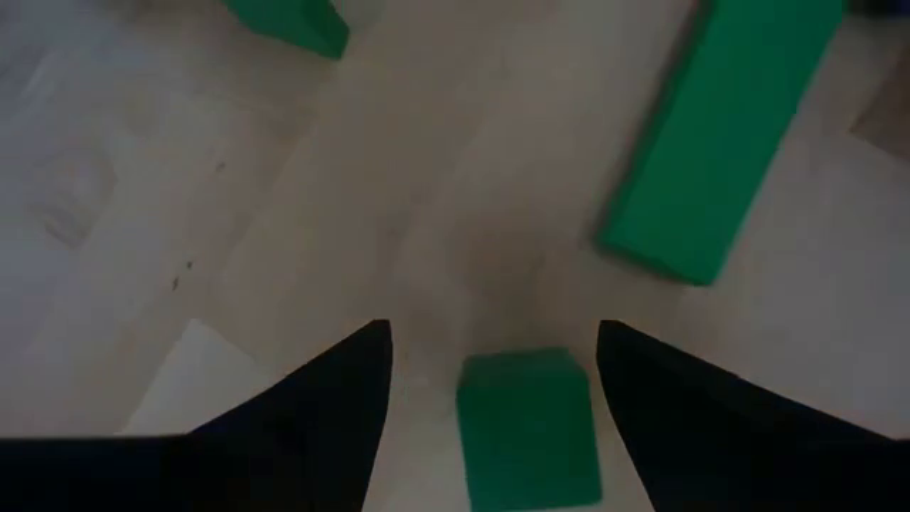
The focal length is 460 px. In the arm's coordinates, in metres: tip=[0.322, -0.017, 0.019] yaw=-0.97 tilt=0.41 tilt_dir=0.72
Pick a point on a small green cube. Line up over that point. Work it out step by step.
Small green cube: at (525, 425)
Spot straight below the gripper: (498, 331)
Gap right in the picture ≈ 0.005 m
Gap up in the picture ≈ -0.017 m
Picture right, in the arm's axes = (cos(yaw), sin(yaw)) = (cos(-0.97), sin(-0.97)) = (0.565, -0.825)
Picture up, in the arm's axes = (-sin(yaw), cos(yaw)) = (0.825, 0.565)
Move = gap right * picture right + gap up * picture up = 0.005 * (0.565, -0.825) + (-0.017) * (0.825, 0.565) = (-0.011, -0.014) m
New position = tip + move = (0.322, -0.017) + (-0.011, -0.014) = (0.311, -0.031) m
Distance to move = sqrt((-0.011)^2 + (-0.014)^2) = 0.018 m
Lined up already (within 0.02 m)? 0.018 < 0.02, so yes
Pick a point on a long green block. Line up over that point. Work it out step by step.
Long green block: at (718, 142)
Spot straight below the gripper: (498, 331)
Gap right in the picture ≈ 0.054 m
Gap up in the picture ≈ 0.048 m
Picture right, in the arm's axes = (cos(yaw), sin(yaw)) = (cos(-0.97), sin(-0.97)) = (0.565, -0.825)
Picture up, in the arm's axes = (-sin(yaw), cos(yaw)) = (0.825, 0.565)
Move = gap right * picture right + gap up * picture up = 0.054 * (0.565, -0.825) + 0.048 * (0.825, 0.565) = (0.070, -0.017) m
New position = tip + move = (0.322, -0.017) + (0.070, -0.017) = (0.392, -0.034) m
Distance to move = sqrt(0.070^2 + (-0.017)^2) = 0.072 m
Lined up already (within 0.02 m)? 0.072 >= 0.02, so no
